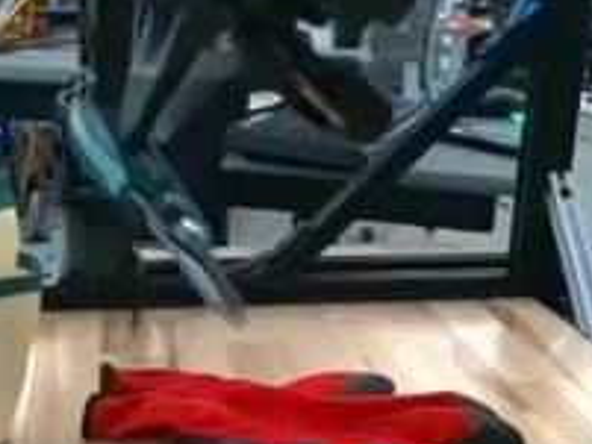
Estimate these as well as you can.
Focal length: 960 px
Compute the depth of the surface at (189,330) in camera coordinates. [millimeters] Just the number.
629

Let me know the depth of the surface at (80,207). [millimeters] Just the number.
674

Can you tell how far the surface at (452,427) is from the camera in millimeters? Just the number.
453

Say how far the surface at (189,330) is from the surface at (357,407). [millimeters] Just the number.
194

what depth is the surface at (219,10) at
[millimeters] Just the number.
419

What's the distance to the surface at (357,407) from the camera position in millimeters? Just the number.
465

What's the distance between the surface at (452,427) and the surface at (219,10) in millimeters? Just the number.
220

